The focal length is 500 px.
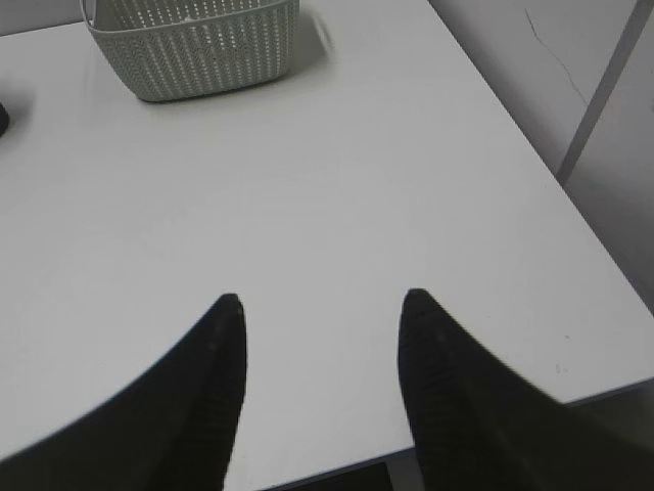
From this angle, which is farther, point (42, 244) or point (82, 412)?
point (42, 244)

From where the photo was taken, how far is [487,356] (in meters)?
0.089

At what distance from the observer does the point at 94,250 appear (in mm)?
397

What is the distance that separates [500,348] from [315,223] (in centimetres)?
16.4

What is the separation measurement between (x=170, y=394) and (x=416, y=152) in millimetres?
387

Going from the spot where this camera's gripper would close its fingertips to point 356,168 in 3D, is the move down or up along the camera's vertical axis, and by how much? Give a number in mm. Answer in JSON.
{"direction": "up", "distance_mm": 76}

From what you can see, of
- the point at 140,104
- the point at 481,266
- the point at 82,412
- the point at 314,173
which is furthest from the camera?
the point at 140,104

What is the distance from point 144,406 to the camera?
0.073 metres

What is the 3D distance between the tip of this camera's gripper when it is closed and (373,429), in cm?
20.8

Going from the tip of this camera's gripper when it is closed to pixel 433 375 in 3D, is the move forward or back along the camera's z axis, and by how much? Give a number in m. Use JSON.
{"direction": "back", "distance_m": 0.029}

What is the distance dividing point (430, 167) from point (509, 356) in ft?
0.566

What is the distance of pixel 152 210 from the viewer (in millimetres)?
418

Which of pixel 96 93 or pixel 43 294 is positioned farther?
pixel 96 93

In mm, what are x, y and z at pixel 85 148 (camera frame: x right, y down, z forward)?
(-226, -72, 467)

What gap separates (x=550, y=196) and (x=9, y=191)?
45.5 centimetres

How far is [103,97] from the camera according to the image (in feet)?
1.674

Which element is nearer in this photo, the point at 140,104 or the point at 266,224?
the point at 266,224

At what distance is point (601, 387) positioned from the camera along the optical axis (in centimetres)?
31.0

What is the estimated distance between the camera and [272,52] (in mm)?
479

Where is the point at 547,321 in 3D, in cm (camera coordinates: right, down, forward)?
(14.6, 6.4, 33.8)

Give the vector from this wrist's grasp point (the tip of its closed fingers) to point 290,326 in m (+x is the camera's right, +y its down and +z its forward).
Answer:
(-0.025, 0.044, 0.226)

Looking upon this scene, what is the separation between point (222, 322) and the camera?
0.328 ft

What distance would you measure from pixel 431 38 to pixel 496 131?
5.92 inches

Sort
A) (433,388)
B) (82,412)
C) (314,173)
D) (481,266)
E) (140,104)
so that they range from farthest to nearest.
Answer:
1. (140,104)
2. (314,173)
3. (481,266)
4. (82,412)
5. (433,388)

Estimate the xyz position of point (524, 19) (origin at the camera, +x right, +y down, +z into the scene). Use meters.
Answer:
(0.174, -0.184, 0.450)

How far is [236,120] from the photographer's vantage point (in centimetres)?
48.0

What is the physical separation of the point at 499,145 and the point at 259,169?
0.211 m
